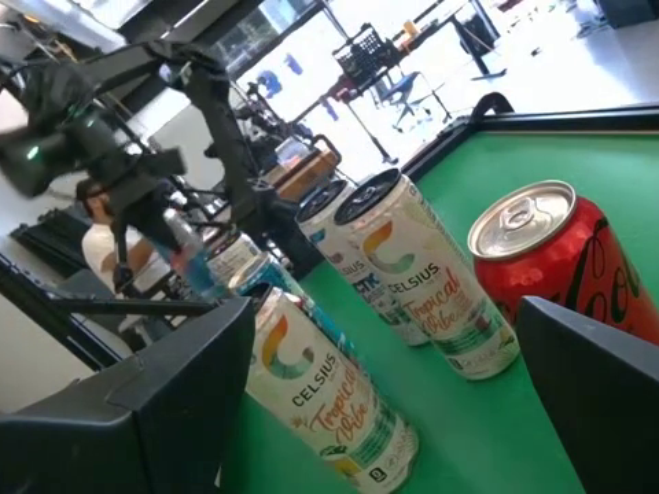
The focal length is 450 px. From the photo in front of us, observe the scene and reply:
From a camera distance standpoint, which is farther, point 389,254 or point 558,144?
point 558,144

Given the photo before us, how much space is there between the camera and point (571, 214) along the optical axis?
0.634ft

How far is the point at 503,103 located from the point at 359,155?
2817mm

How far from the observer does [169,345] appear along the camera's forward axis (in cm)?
8.0

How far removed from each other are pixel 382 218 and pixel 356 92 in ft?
11.179

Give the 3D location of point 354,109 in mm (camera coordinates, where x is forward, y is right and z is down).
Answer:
(3476, 204, -1076)

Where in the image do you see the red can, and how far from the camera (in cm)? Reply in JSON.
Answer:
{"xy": [563, 261], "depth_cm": 18.9}

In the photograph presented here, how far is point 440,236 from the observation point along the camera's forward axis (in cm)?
29.0

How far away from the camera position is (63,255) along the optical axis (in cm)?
350.4

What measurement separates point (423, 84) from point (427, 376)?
344.2cm

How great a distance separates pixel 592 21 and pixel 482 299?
3591mm

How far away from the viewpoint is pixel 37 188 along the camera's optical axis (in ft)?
1.718

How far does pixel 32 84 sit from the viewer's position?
1.756 ft

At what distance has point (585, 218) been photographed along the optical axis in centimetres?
19.3

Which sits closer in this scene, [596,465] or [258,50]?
[596,465]

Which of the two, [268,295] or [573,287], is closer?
[573,287]

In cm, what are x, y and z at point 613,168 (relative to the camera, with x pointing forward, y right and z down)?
(41.8, 27.8, -7.7)

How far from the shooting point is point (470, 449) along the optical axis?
286 mm
